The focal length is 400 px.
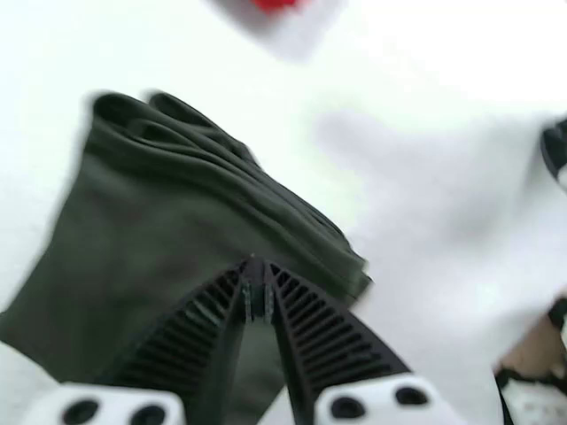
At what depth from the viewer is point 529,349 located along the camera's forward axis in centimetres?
23.2

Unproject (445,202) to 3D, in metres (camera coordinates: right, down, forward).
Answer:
(0.090, -0.005, 0.224)

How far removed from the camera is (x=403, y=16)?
0.210m

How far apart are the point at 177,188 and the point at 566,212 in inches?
8.54

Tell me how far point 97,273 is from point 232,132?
11.4 centimetres

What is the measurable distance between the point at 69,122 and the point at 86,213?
0.052 metres

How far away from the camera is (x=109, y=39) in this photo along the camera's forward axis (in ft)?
0.715

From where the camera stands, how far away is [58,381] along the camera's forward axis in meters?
0.245

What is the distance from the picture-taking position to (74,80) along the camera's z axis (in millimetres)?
223

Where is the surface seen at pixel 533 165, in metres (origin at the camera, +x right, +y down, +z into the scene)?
(0.137, -0.025, 0.219)

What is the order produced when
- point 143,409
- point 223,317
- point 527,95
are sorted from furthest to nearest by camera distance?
point 527,95, point 223,317, point 143,409

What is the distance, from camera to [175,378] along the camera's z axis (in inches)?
3.24

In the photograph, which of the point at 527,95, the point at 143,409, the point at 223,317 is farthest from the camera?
the point at 527,95

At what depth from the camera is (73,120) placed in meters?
0.226

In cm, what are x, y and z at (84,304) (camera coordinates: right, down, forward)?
(-11.7, 5.5, 23.7)

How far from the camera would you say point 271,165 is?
0.739ft

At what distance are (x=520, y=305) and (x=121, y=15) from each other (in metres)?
0.274

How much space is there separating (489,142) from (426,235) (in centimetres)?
6.0

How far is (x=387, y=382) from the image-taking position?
0.256ft

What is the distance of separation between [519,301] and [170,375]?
0.711ft

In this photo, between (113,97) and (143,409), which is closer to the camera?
(143,409)

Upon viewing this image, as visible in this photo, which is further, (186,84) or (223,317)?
(186,84)
